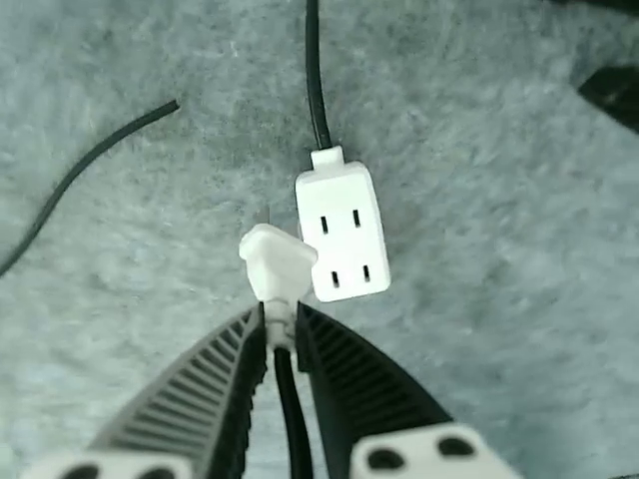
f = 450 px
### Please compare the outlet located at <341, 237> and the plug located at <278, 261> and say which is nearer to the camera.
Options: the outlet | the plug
the plug

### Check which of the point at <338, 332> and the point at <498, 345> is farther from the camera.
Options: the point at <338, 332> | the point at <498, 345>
the point at <498, 345>

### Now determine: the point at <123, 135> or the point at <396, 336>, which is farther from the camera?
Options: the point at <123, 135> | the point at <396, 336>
the point at <396, 336>

